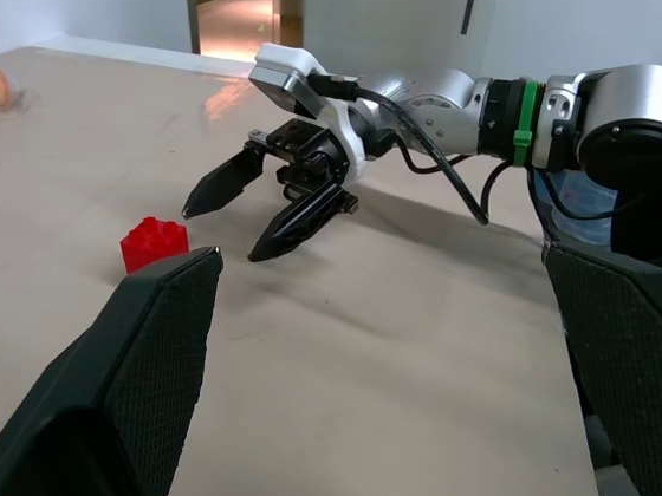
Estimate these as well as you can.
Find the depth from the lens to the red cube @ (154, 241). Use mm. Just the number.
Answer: 292
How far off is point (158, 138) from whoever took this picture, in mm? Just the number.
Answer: 499
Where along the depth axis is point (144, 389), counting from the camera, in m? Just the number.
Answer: 0.067
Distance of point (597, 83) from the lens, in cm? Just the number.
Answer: 30.8
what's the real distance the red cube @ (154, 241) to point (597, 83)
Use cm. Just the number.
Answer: 31.1
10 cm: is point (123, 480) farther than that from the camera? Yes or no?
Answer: no
